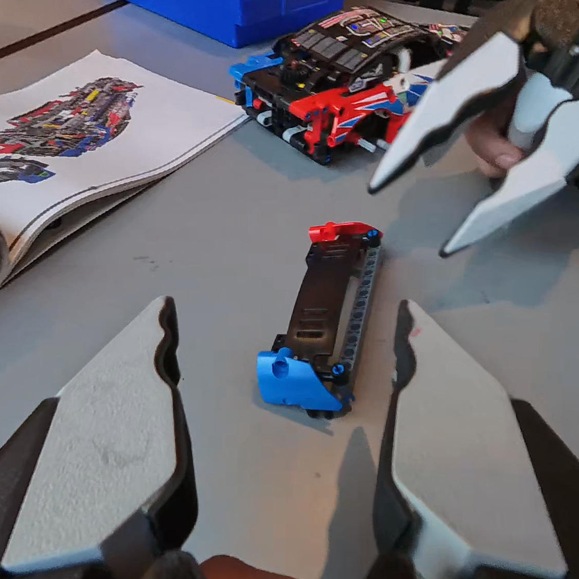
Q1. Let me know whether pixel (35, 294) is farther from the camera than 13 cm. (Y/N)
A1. Y.

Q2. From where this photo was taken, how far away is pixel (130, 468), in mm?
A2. Roughly 70 mm from the viewpoint.

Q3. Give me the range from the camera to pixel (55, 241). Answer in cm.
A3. That's 25.6 cm.

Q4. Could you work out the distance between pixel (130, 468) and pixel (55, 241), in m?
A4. My estimate is 0.225 m.

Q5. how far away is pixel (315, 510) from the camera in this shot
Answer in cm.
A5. Maybe 16.0 cm.

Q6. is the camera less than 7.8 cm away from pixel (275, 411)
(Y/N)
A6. N.

